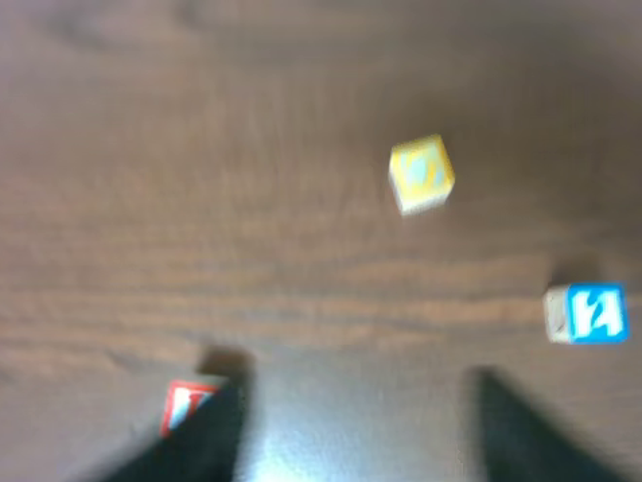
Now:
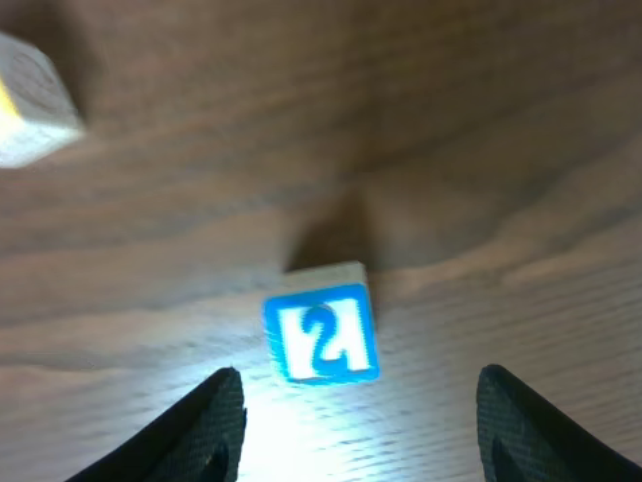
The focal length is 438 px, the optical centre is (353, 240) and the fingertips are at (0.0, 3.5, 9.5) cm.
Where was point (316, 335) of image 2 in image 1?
[593, 310]
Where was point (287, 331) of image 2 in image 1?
[577, 306]
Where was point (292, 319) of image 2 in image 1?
[581, 299]
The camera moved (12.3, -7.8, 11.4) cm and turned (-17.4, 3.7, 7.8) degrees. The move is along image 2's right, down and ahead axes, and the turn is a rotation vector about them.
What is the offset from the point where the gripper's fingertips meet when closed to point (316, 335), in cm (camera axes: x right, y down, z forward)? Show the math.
In image 1: (593, 310)
Lens distortion: small
Corrected for the turn = (593, 310) rotated by (17.4, -3.7, -7.8) degrees = (557, 145)
Parallax in x = 557 − 316 = 241 px
Pixels from centre = 557 − 353 = 204 px
Depth = (focal length × move right − pixels from centre × move ahead) ÷ parallax = (438 × 12.3 − 204 × 11.4) ÷ 241 = (5387.4 − 2325.6) ÷ 241 = 3061.8 ÷ 241 = 12.7 cm
Right of the camera = (x − centre x) × depth ÷ focal length = (316 − 353) × 12.7 ÷ 438 = -1.1 cm
Down from the camera = (y − centre y) × depth ÷ focal length = (335 − 240) × 12.7 ÷ 438 = 2.8 cm
From the fingertips = (right, down, depth) − fingertips = (-1.1, 2.8, 12.7) − (0.0, 3.5, 9.5) = (-1.1, -0.7, 3.2) cm
Between the fingers? no
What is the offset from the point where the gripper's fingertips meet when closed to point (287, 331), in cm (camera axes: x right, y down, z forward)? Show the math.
In image 1: (577, 306)
Lens distortion: small
Corrected for the turn = (577, 306) rotated by (17.4, -3.7, -7.8) degrees = (542, 144)
Parallax in x = 542 − 287 = 255 px
Pixels from centre = 542 − 353 = 189 px
Depth = (focal length × move right − pixels from centre × move ahead) ÷ parallax = (438 × 12.3 − 189 × 11.4) ÷ 255 = (5387.4 − 2154.6) ÷ 255 = 3232.8 ÷ 255 = 12.7 cm
Right of the camera = (x − centre x) × depth ÷ focal length = (287 − 353) × 12.7 ÷ 438 = -1.9 cm
Down from the camera = (y − centre y) × depth ÷ focal length = (331 − 240) × 12.7 ÷ 438 = 2.6 cm
From the fingertips = (right, down, depth) − fingertips = (-1.9, 2.6, 12.7) − (0.0, 3.5, 9.5) = (-1.9, -0.9, 3.2) cm
Between the fingers? no
